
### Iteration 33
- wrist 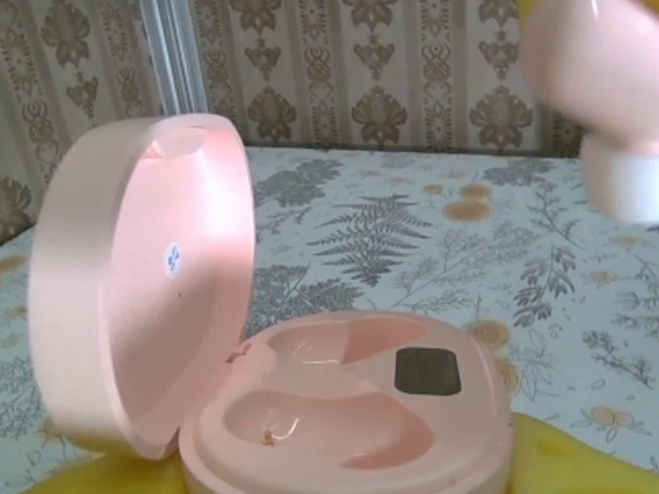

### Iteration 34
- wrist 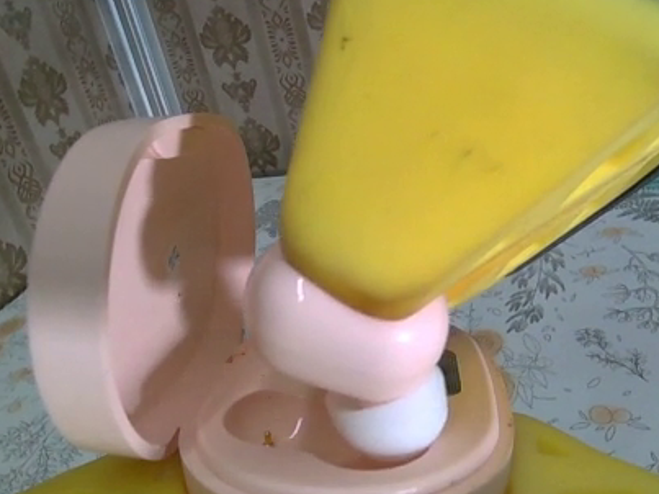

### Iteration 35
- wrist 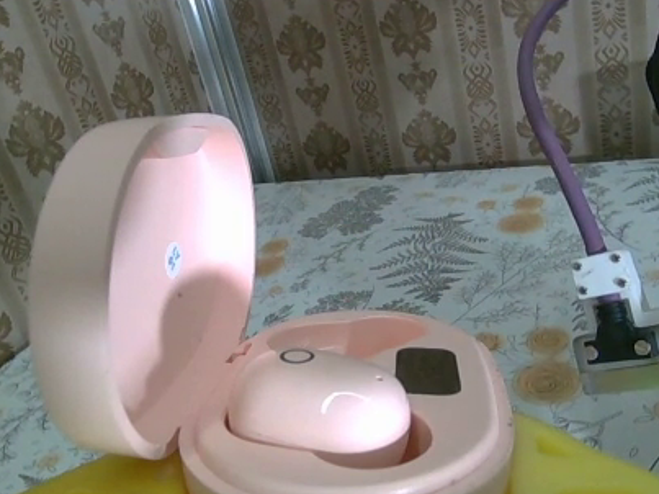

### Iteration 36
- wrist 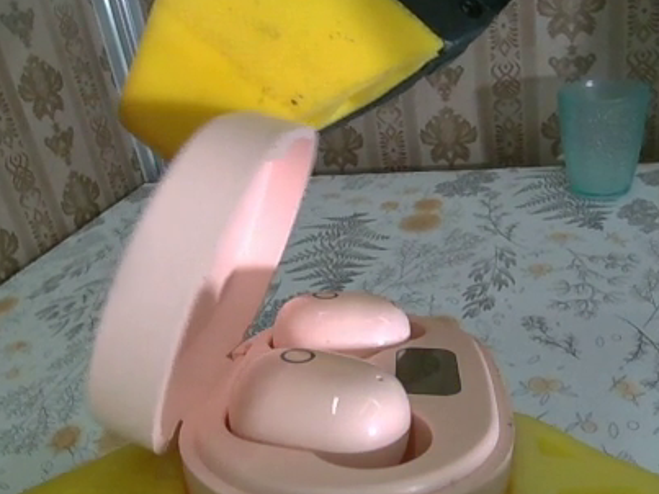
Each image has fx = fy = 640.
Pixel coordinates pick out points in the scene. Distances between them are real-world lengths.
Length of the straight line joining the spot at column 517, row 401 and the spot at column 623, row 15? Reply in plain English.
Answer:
Approximately 463 millimetres.
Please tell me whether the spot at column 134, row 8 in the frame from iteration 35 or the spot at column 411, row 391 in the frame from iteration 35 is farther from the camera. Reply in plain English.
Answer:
The spot at column 134, row 8 in the frame from iteration 35 is deeper.
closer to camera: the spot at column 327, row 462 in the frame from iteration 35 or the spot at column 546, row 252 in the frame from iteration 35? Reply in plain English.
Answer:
That would be the spot at column 327, row 462 in the frame from iteration 35.
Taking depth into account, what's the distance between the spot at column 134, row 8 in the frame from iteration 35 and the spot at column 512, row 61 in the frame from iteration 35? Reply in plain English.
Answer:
~429 millimetres
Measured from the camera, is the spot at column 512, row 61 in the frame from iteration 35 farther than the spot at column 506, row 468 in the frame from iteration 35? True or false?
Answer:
true
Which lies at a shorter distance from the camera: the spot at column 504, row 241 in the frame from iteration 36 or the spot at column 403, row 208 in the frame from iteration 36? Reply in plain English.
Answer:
The spot at column 504, row 241 in the frame from iteration 36.
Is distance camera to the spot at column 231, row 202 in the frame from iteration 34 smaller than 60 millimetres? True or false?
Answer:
false
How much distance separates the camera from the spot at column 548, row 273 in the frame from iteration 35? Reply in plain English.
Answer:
480 millimetres, roughly.
